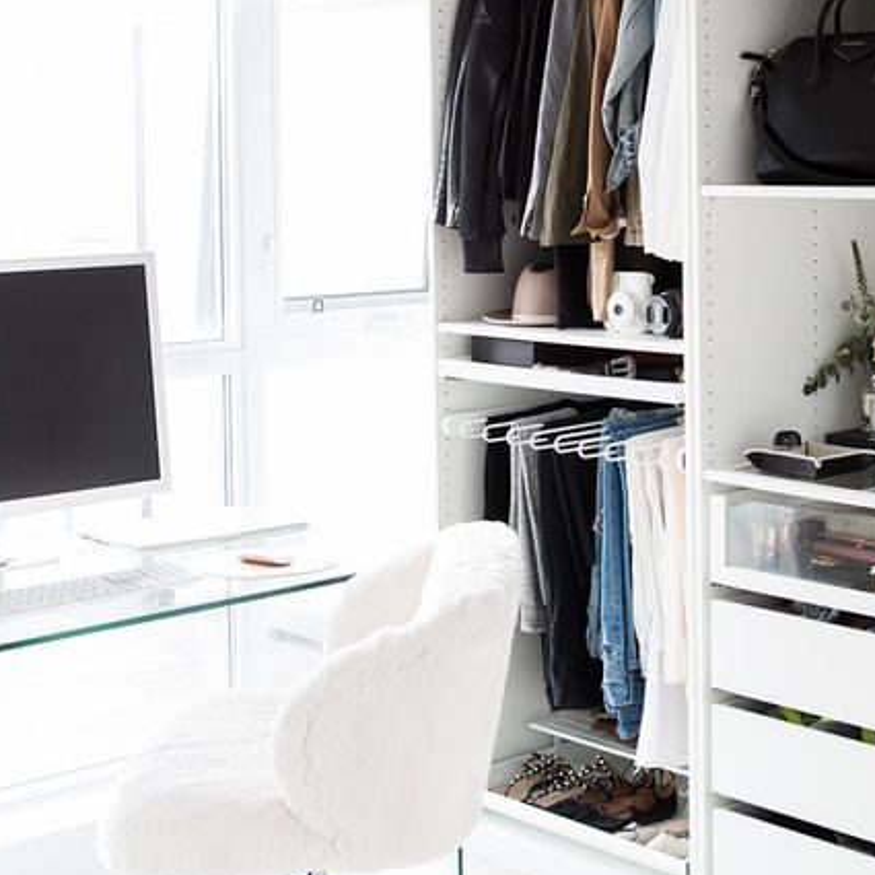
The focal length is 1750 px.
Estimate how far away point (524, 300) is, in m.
3.59
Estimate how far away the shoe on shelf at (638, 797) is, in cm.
354.7
